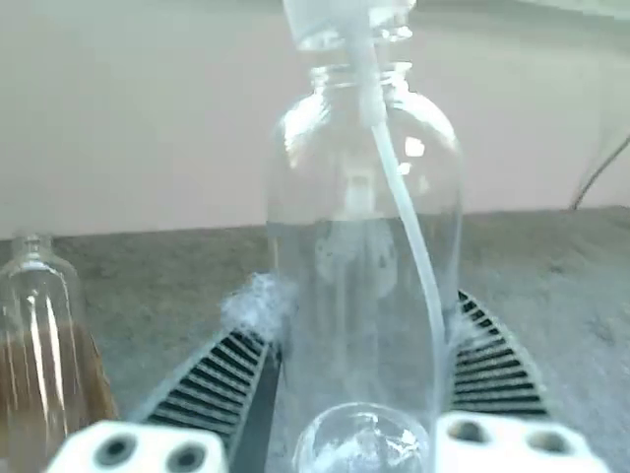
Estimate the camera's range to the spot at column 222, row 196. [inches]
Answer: 16.9 in, roughly.
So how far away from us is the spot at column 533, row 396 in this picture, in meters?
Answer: 0.085 m.
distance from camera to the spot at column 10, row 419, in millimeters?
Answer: The camera is 247 mm from the spot at column 10, row 419.
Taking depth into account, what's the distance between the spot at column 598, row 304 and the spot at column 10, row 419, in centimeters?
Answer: About 48.7 cm apart.
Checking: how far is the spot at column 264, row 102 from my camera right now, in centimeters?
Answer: Somewhere near 40.2 cm.
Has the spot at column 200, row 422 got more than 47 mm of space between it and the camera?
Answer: yes
